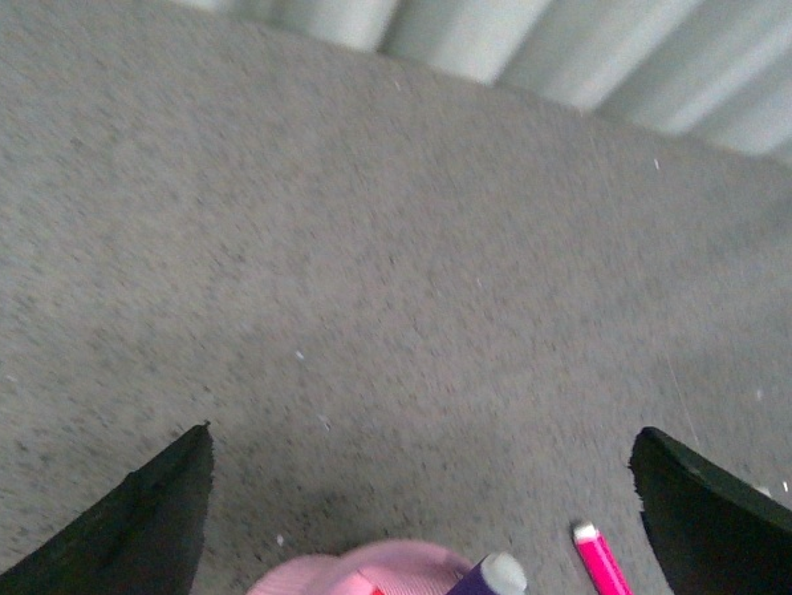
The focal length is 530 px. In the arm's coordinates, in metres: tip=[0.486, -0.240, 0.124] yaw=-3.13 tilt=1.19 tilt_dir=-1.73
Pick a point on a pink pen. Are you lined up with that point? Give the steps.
Pink pen: at (593, 547)
Going straight down, the gripper lands at: (220, 589)
Error right in the picture ≈ 0.208 m
Error up in the picture ≈ 0.034 m
Picture right, in the arm's axes = (cos(yaw), sin(yaw)) = (cos(-3.13), sin(-3.13)) = (-1.000, -0.012)
Picture up, in the arm's axes = (-sin(yaw), cos(yaw)) = (0.012, -1.000)
Move = error right · picture right + error up · picture up = 0.208 · (-1.000, -0.012) + 0.034 · (0.012, -1.000) = (-0.208, -0.036) m
New position = tip + move = (0.486, -0.240) + (-0.208, -0.036) = (0.278, -0.276) m
Distance to move = √((-0.208)² + (-0.036)²) = 0.211 m
Lined up (within 0.02 m)? 0.211 ≥ 0.02, so no
